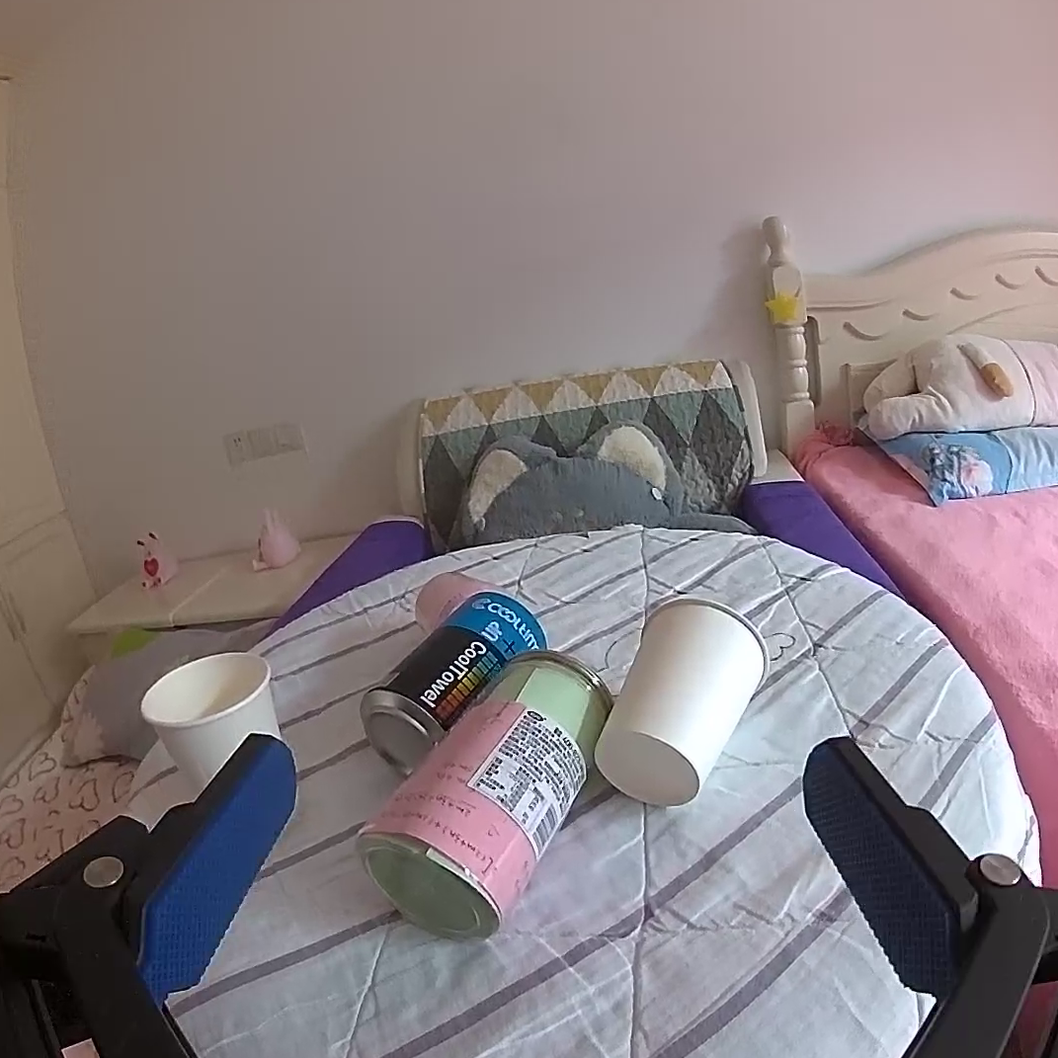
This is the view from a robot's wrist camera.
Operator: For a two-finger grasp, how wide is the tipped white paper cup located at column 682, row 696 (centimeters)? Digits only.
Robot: 5.9
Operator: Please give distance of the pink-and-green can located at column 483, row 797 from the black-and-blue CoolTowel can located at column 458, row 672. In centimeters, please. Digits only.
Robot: 10.9
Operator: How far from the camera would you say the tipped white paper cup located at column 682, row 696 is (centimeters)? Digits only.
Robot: 27.0
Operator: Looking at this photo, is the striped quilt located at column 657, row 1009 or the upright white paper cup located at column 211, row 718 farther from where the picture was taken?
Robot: upright white paper cup
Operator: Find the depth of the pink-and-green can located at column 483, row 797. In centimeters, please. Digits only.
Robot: 22.4
